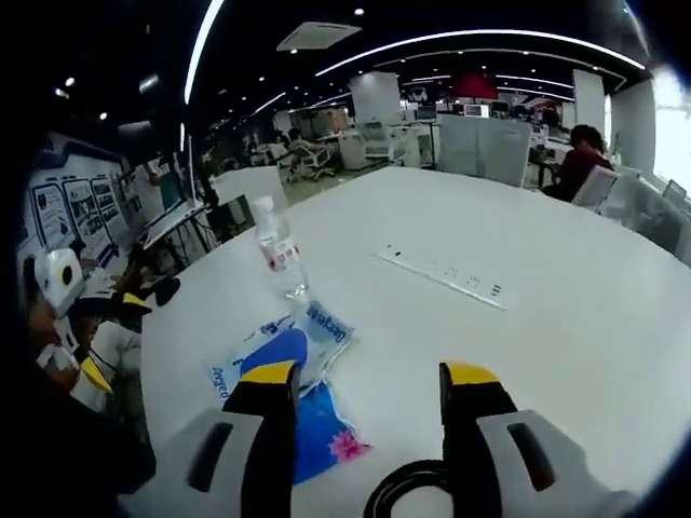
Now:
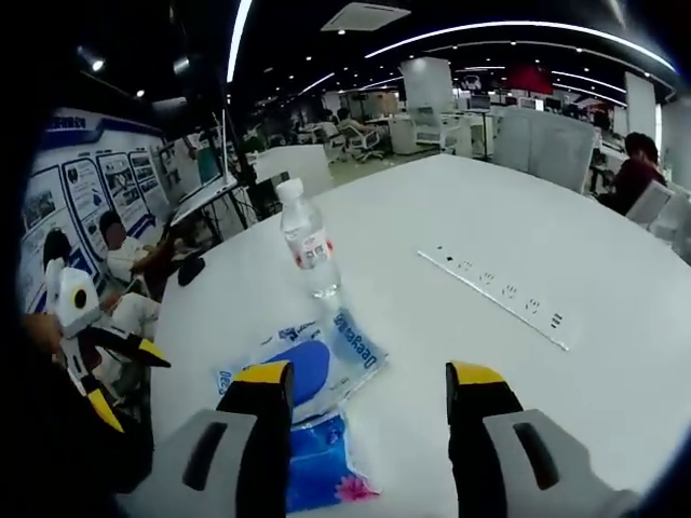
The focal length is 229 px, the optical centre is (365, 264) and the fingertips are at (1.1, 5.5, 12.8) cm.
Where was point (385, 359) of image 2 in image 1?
[353, 332]
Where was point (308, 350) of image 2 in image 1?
[287, 337]
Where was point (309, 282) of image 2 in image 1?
[281, 284]
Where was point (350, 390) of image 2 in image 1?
[328, 361]
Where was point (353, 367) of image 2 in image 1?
[327, 343]
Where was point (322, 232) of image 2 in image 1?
[290, 238]
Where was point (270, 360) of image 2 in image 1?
[256, 353]
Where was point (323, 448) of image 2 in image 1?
[314, 413]
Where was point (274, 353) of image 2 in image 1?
[259, 345]
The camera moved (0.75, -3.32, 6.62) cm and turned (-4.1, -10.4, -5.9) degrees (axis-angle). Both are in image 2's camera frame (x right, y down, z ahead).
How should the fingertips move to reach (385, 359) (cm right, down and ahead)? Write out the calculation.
Match in image 1: (353, 332)
Lens distortion: too large to triangulate
Estimated depth ≈ 23.1 cm
Right of the camera ≈ 2.2 cm
Down from the camera ≈ 10.2 cm
From the fingertips = (right, down, depth) - fingertips = (2.2, 10.2, 23.1) - (1.1, 5.5, 12.8) = (1.1, 4.7, 10.3) cm
Between the fingers? no
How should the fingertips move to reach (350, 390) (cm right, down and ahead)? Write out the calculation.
Match in image 1: (328, 361)
Lens distortion: too large to triangulate
Estimated depth ≈ 21.9 cm
Right of the camera ≈ -1.7 cm
Down from the camera ≈ 13.5 cm
From the fingertips = (right, down, depth) - fingertips = (-1.7, 13.5, 21.9) - (1.1, 5.5, 12.8) = (-2.8, 8.0, 9.1) cm
Between the fingers? no
